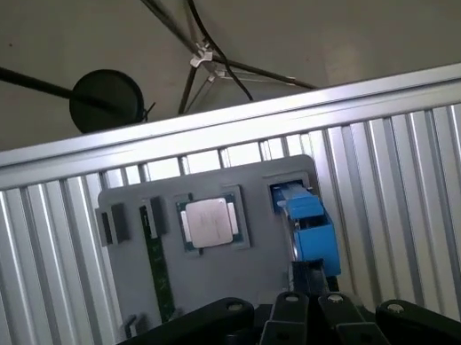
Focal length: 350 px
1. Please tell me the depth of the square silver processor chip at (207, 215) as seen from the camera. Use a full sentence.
From where the picture was taken, the square silver processor chip at (207, 215) is about 32.1 cm away.
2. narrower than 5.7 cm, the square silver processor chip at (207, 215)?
Yes
